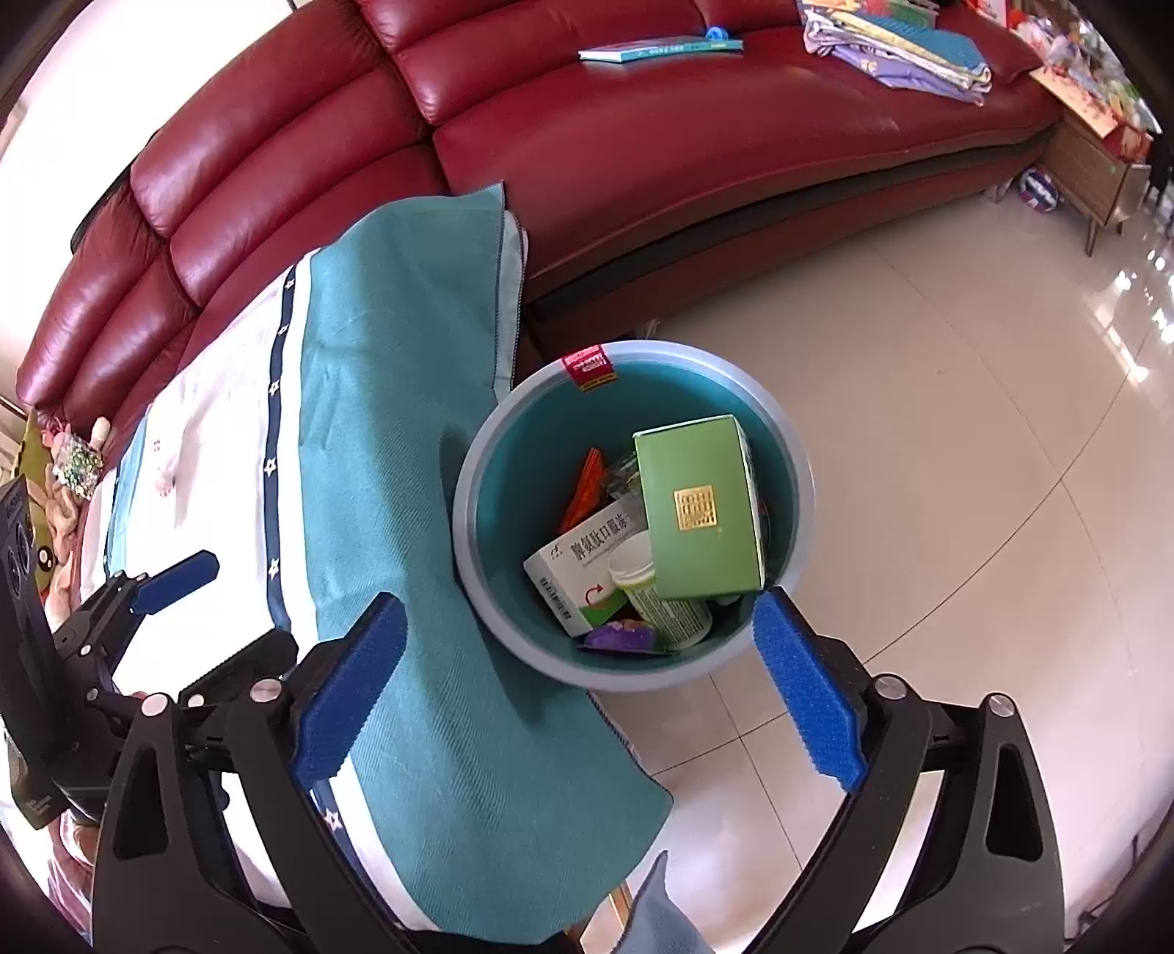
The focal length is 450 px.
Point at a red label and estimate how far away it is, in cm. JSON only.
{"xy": [587, 366], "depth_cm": 31.9}
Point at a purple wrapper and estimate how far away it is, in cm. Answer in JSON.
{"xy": [624, 637], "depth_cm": 29.7}
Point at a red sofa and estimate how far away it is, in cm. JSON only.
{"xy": [660, 147], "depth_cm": 45.6}
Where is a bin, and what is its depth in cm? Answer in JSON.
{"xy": [795, 470], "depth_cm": 24.8}
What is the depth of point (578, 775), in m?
0.243
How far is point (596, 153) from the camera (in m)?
0.468
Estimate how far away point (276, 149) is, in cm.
61.7
